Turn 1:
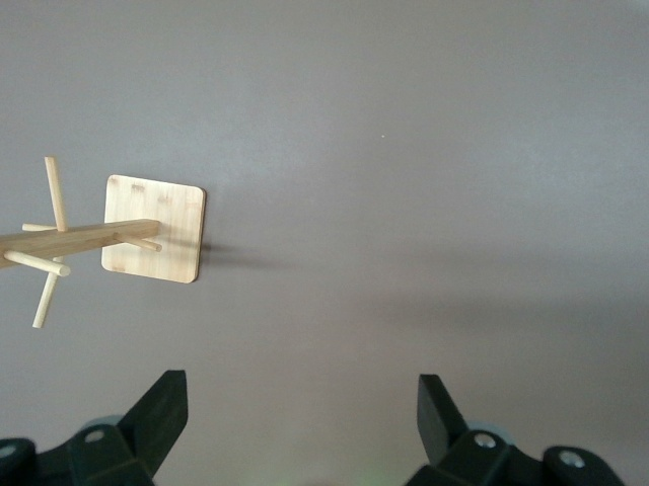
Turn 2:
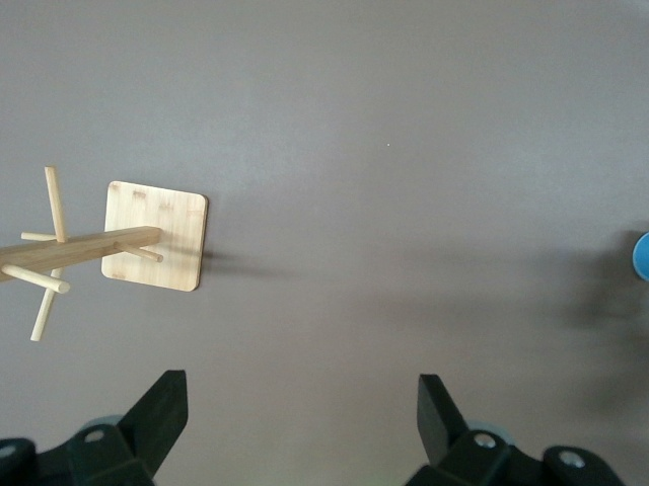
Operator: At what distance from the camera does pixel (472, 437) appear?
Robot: 107 millimeters
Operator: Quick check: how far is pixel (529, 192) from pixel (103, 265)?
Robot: 691 millimeters
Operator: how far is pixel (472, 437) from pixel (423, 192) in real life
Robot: 534 millimeters
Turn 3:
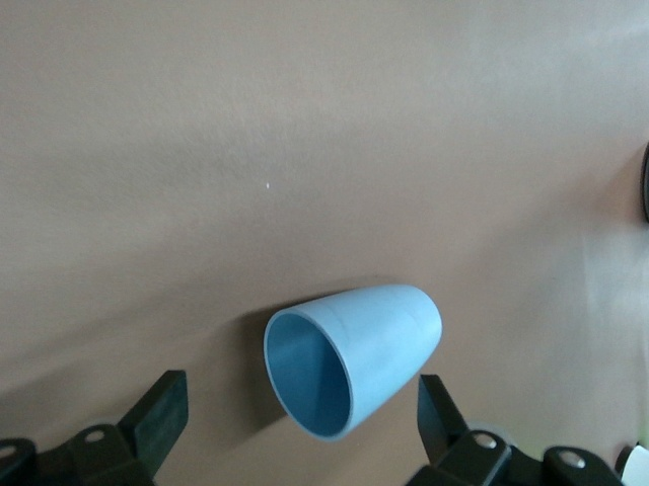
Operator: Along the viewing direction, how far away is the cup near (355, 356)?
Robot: 196 millimeters
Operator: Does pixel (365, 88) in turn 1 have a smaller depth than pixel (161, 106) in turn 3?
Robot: no
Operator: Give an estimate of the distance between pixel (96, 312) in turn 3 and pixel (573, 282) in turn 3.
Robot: 541 millimeters
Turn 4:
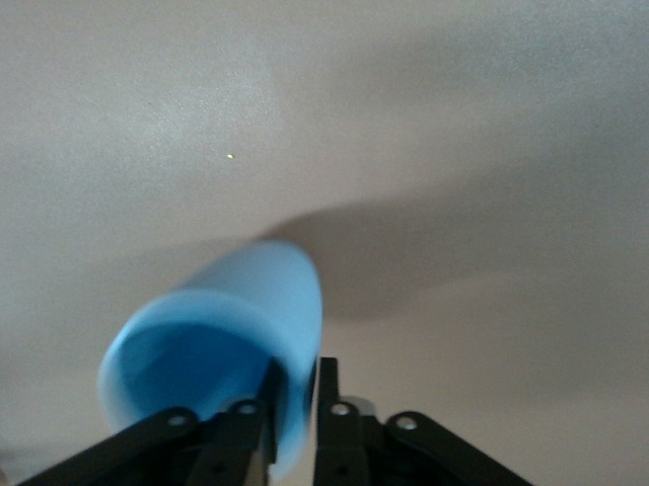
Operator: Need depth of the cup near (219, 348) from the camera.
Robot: 201 millimeters
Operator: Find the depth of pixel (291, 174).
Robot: 225 millimeters
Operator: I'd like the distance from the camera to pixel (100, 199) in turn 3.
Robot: 186 millimeters
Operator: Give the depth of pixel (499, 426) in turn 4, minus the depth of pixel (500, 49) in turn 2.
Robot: -302 millimeters
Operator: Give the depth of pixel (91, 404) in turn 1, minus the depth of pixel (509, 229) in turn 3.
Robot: 288 millimeters
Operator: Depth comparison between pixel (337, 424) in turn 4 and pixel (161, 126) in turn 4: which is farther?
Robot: pixel (161, 126) in turn 4
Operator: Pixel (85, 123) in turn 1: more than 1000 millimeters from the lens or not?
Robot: no
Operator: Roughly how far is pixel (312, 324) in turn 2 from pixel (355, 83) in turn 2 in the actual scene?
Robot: 385 millimeters
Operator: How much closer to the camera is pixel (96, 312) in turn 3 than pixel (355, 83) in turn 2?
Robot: 411 millimeters
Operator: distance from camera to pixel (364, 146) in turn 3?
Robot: 279 millimeters
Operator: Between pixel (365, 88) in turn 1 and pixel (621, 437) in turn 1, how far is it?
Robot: 711 millimeters
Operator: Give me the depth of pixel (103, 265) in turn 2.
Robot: 642 millimeters
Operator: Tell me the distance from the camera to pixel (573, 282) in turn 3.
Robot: 511 millimeters
